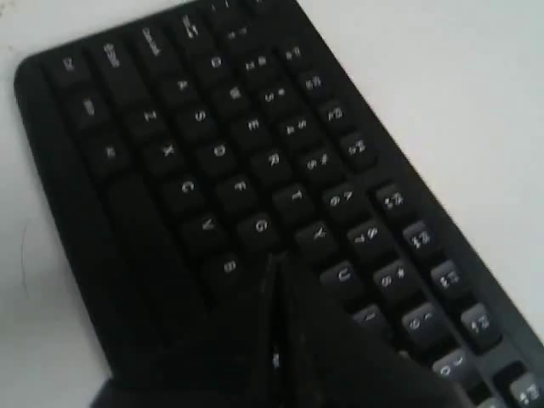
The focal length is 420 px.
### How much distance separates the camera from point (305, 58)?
Roughly 0.199 meters

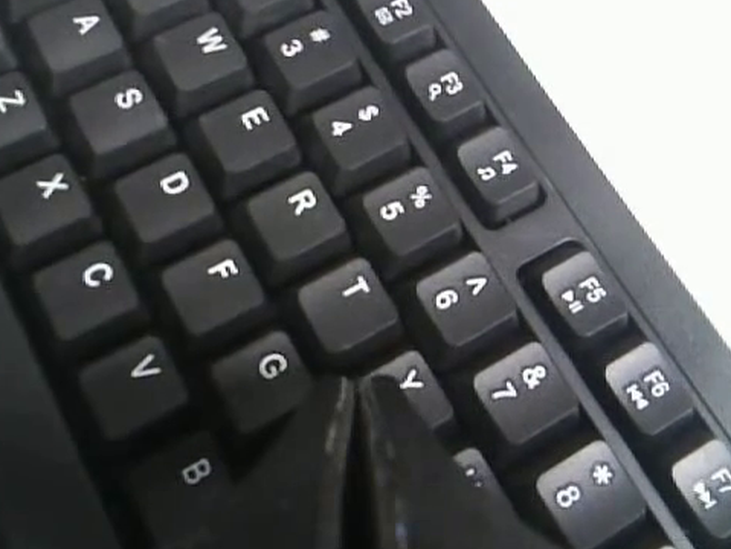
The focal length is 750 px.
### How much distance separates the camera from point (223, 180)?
Roughly 0.137 meters

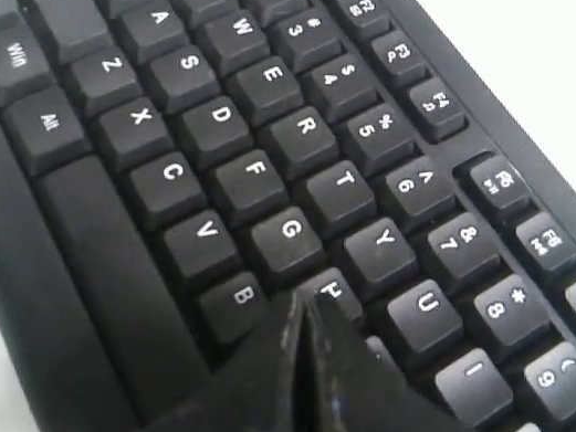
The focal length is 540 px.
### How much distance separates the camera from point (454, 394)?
Roughly 0.124 meters

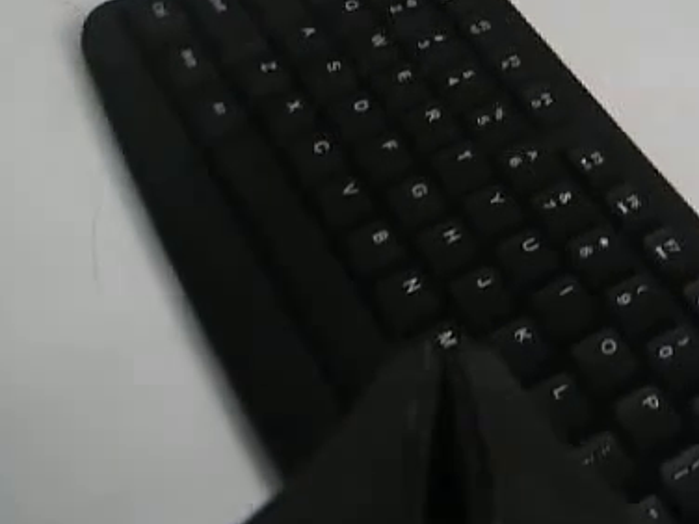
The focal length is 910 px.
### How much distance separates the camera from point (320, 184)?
Roughly 0.278 meters

